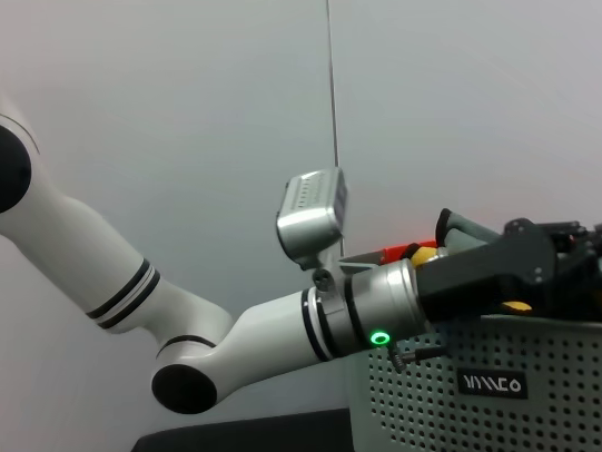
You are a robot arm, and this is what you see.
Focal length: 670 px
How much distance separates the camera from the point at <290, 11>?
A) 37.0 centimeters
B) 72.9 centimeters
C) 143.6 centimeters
B

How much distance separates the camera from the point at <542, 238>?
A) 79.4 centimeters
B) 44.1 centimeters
B

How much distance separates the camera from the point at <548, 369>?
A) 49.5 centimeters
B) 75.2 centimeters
A

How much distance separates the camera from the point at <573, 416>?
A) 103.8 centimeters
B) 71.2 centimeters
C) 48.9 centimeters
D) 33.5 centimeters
C

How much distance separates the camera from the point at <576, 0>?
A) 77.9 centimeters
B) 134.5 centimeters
A

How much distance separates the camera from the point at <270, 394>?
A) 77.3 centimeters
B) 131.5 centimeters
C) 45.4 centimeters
A

